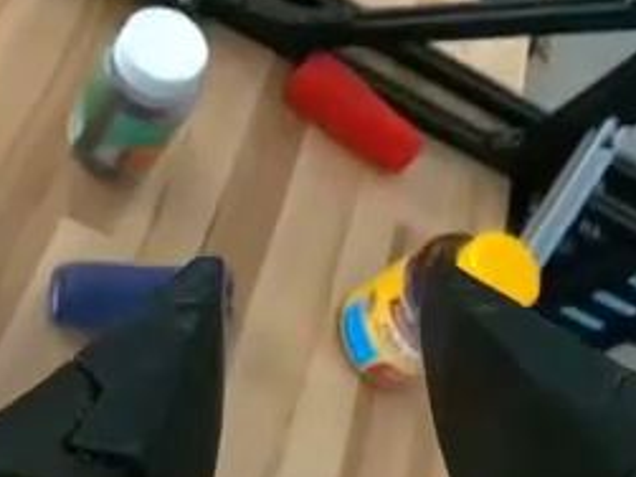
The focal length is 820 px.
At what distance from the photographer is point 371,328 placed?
1.726ft

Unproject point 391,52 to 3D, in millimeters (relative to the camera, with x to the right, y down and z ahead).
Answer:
(60, -155, 675)

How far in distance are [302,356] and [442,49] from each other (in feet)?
1.013

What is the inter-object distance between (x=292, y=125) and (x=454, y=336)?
1.750ft

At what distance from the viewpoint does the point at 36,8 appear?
1.804ft

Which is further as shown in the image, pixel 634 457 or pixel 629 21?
pixel 629 21

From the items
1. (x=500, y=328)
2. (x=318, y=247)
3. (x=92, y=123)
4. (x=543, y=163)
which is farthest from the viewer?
(x=543, y=163)

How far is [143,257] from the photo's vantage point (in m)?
0.520

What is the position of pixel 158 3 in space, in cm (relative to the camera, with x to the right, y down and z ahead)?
(-12.0, -17.6, 59.7)

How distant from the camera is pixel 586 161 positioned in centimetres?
61.7

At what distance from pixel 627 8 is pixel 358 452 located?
0.333 metres

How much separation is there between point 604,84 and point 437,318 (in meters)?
0.545

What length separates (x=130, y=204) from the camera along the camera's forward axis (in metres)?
0.530

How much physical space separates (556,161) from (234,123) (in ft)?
0.840

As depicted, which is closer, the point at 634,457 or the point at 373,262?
the point at 634,457

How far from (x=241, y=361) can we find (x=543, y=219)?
261 millimetres

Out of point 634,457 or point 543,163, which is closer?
point 634,457

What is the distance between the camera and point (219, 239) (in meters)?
0.551

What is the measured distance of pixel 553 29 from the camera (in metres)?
0.559

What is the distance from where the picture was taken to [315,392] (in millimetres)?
543

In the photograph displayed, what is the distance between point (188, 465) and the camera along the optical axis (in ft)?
0.275

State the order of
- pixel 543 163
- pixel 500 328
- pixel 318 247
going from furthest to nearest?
pixel 543 163 > pixel 318 247 > pixel 500 328

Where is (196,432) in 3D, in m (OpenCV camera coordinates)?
(-0.013, 0.020, 0.086)
